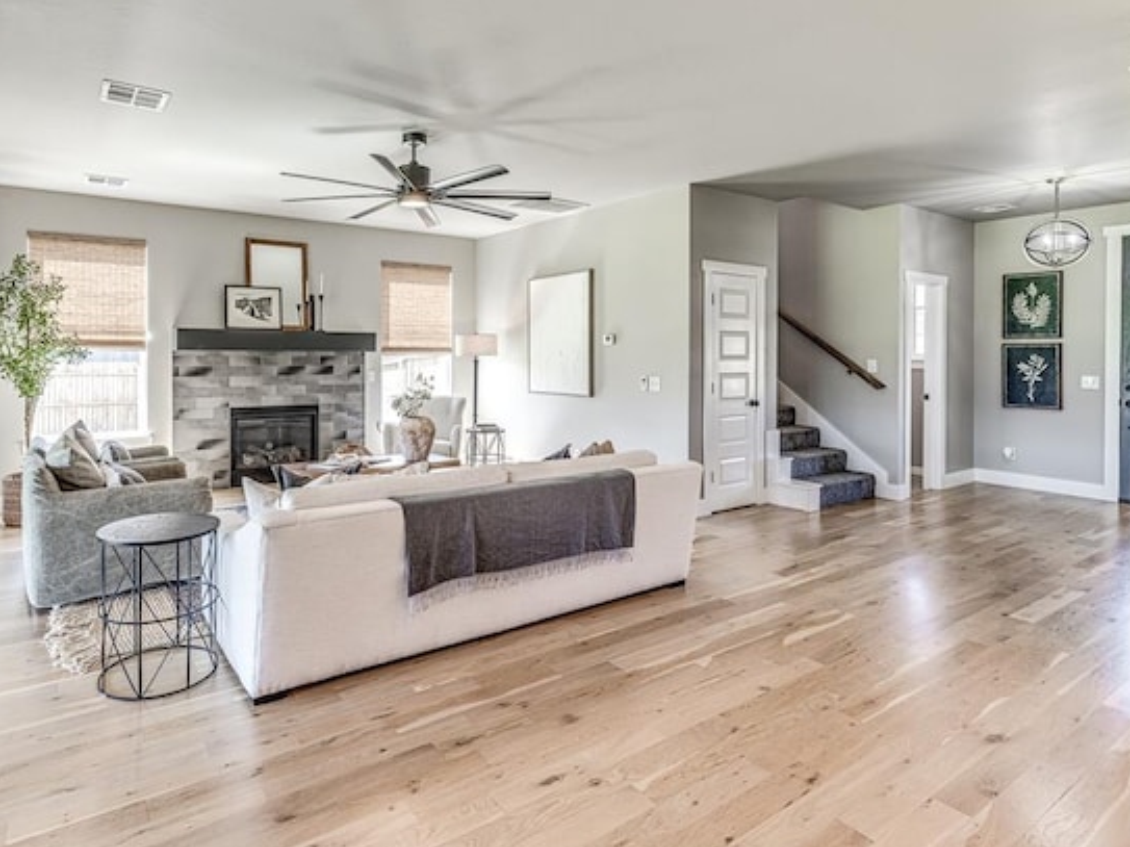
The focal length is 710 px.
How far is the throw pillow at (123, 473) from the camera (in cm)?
406.2
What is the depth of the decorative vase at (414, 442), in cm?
550.0
